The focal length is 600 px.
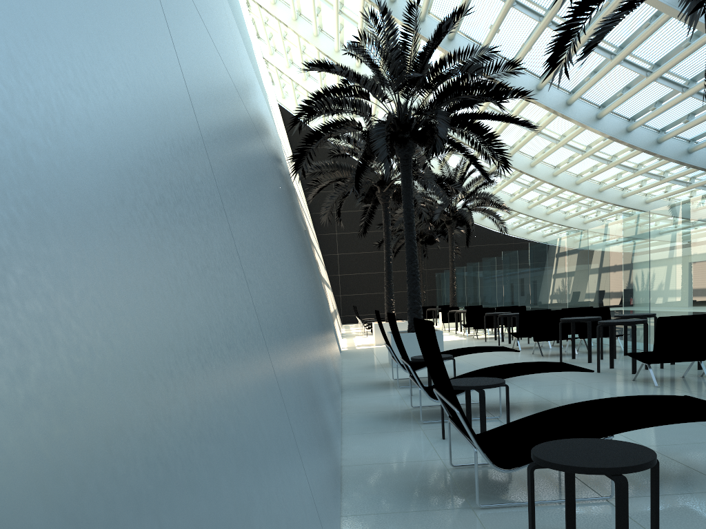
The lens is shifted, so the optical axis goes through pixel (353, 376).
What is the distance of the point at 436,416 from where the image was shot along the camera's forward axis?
656 centimetres

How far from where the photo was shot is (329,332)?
36.6 ft

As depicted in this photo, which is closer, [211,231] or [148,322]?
[148,322]

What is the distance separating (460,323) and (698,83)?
1002cm

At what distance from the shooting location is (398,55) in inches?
417

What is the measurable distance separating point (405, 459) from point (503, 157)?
828 cm

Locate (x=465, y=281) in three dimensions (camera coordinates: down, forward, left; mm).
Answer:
(-4452, 28181, -5285)

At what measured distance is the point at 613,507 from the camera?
11.6 feet

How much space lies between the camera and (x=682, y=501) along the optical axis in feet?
11.7

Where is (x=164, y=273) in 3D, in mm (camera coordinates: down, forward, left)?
(-235, 1366, 429)

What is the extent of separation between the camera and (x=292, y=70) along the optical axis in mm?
28460

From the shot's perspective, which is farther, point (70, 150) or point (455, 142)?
point (455, 142)

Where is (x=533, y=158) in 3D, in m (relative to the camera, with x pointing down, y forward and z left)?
(-8.44, 23.32, -6.99)

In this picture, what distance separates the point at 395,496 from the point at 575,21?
6017 mm

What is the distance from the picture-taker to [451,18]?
35.3 ft

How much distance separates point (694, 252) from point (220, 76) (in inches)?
342

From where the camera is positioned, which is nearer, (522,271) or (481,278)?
(522,271)

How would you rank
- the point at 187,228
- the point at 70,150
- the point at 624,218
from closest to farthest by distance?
the point at 70,150
the point at 187,228
the point at 624,218

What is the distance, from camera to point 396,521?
11.6 ft

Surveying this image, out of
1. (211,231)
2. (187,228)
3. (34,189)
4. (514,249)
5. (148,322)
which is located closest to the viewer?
(34,189)

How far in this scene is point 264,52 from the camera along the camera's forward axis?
28.3 metres

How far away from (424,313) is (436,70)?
18.2 meters

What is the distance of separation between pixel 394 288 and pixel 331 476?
33167mm
